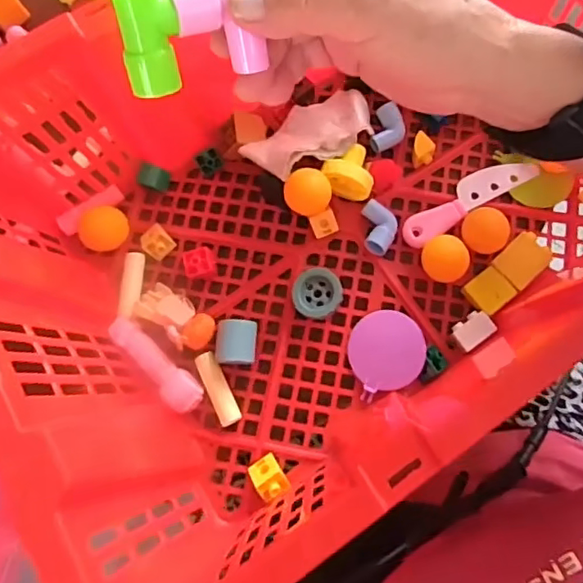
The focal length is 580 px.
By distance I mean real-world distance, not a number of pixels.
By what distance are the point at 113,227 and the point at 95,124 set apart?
0.281 feet

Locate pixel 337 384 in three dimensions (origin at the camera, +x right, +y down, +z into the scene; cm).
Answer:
(3.6, 6.8, 45.1)

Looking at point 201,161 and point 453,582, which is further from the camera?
point 201,161

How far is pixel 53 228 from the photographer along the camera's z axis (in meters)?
0.493

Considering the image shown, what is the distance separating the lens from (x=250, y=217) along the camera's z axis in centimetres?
48.6

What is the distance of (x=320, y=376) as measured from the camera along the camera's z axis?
0.453 meters

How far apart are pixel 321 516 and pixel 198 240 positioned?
0.263 meters

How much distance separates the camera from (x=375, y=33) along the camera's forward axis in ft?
0.696

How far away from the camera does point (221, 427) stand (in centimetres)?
45.8

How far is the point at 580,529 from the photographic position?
29.5cm

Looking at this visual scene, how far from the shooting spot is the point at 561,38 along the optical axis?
0.213m

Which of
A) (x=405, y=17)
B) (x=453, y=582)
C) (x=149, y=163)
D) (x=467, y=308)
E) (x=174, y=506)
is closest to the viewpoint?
(x=405, y=17)

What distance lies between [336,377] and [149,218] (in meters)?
0.205

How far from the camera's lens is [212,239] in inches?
19.29

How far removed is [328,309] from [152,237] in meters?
0.159

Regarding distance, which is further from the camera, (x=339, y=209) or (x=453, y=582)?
(x=339, y=209)

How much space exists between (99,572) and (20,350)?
131 mm

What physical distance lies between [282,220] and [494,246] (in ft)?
0.569

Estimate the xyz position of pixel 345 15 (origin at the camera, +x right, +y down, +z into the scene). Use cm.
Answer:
(2.0, -10.5, 20.9)

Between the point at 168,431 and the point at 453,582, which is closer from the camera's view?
the point at 453,582

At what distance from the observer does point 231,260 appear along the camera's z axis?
48.4 cm

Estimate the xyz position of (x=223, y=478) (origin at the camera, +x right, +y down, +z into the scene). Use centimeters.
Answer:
(-4.7, 13.3, 45.4)

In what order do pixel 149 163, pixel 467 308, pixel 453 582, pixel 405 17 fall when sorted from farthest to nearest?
pixel 149 163
pixel 467 308
pixel 453 582
pixel 405 17
